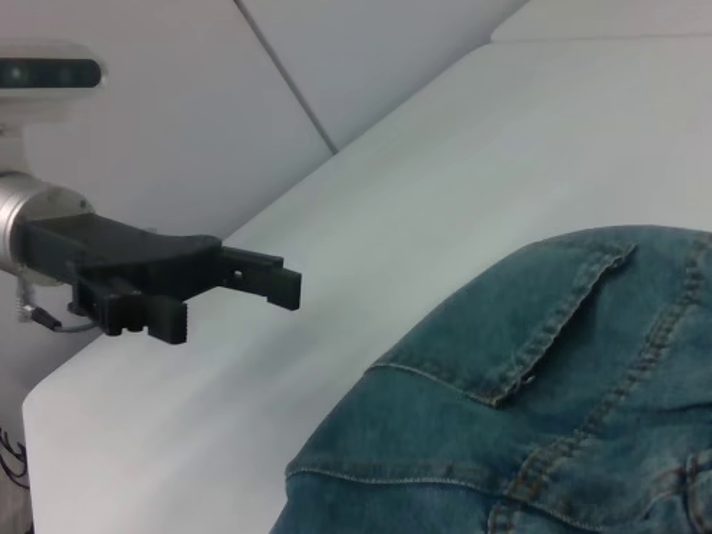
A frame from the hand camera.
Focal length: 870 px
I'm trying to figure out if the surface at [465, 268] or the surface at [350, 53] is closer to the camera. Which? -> surface at [465, 268]
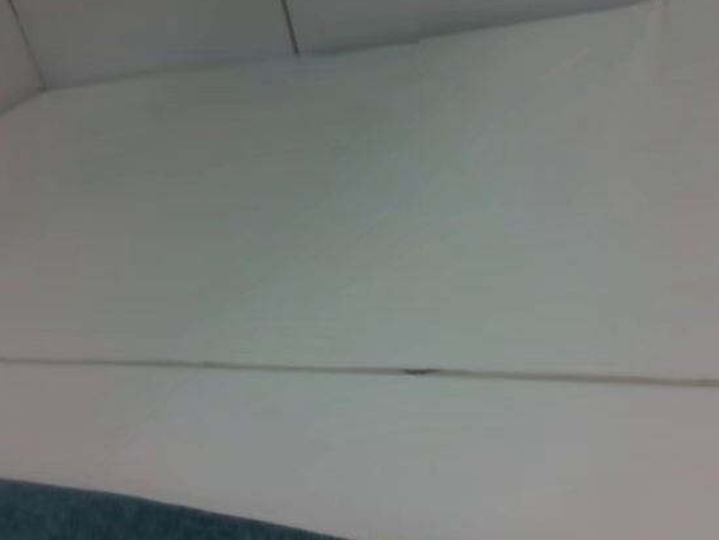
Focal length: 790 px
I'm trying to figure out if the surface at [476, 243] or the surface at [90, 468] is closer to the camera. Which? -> surface at [90, 468]
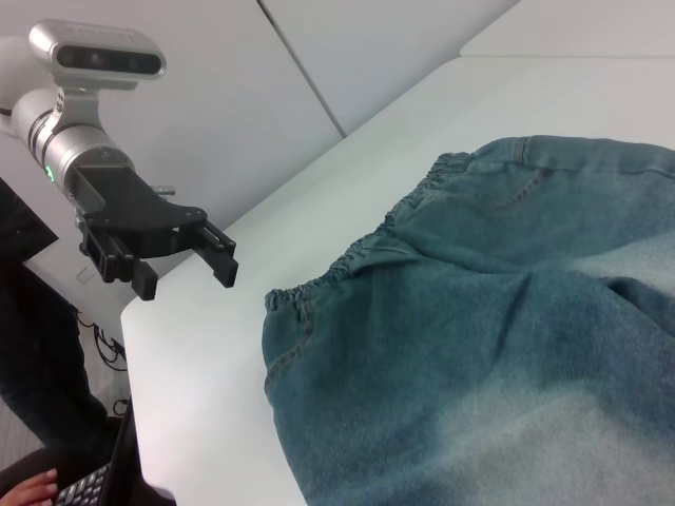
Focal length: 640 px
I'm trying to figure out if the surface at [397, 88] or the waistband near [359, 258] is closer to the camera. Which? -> waistband near [359, 258]
